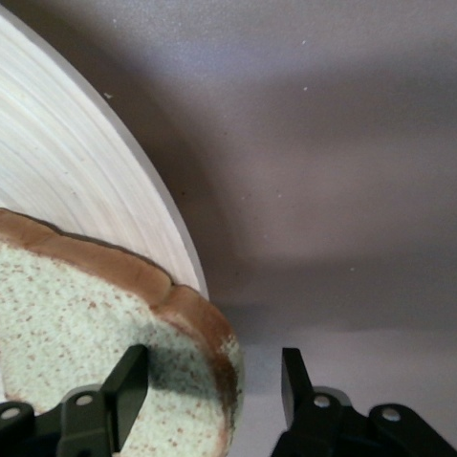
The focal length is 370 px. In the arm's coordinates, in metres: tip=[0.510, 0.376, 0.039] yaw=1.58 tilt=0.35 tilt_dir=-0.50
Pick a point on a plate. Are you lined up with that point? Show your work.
Plate: pixel (30, 142)
Going straight down, the gripper lands at: (217, 365)
Offset right in the image ≈ -0.077 m
Offset up in the image ≈ 0.095 m
Image right, in the arm's axes = (cos(yaw), sin(yaw)) = (cos(1.58), sin(1.58)) = (-0.009, 1.000)
Image up, in the arm's axes = (-sin(yaw), cos(yaw)) = (-1.000, -0.009)
Move = offset right × image right + offset up × image up = -0.077 × (-0.009, 1.000) + 0.095 × (-1.000, -0.009) = (-0.094, -0.078) m
New position = tip + move = (0.510, 0.376) + (-0.094, -0.078) = (0.416, 0.298) m
Length of the move = √((-0.094)² + (-0.078)²) = 0.122 m
Lined up (within 0.02 m)? 0.122 ≥ 0.02, so no
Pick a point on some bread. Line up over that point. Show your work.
Bread: pixel (70, 300)
Going straight down, the gripper lands at: (217, 365)
Offset right in the image ≈ -0.061 m
Offset up in the image ≈ 0.033 m
Image right, in the arm's axes = (cos(yaw), sin(yaw)) = (cos(1.58), sin(1.58)) = (-0.009, 1.000)
Image up, in the arm's axes = (-sin(yaw), cos(yaw)) = (-1.000, -0.009)
Move = offset right × image right + offset up × image up = -0.061 × (-0.009, 1.000) + 0.033 × (-1.000, -0.009) = (-0.032, -0.061) m
New position = tip + move = (0.510, 0.376) + (-0.032, -0.061) = (0.478, 0.315) m
Length of the move = √((-0.032)² + (-0.061)²) = 0.069 m
Lined up before moving (within 0.02 m)? 0.069 ≥ 0.02, so no
